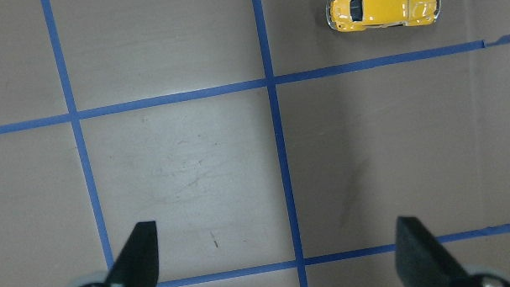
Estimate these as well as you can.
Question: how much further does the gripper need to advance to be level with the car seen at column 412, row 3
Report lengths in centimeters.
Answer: 27.7 centimeters

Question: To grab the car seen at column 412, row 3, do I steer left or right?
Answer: right

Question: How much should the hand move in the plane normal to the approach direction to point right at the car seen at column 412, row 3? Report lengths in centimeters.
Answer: right by 17.2 centimeters, up by 12.2 centimeters

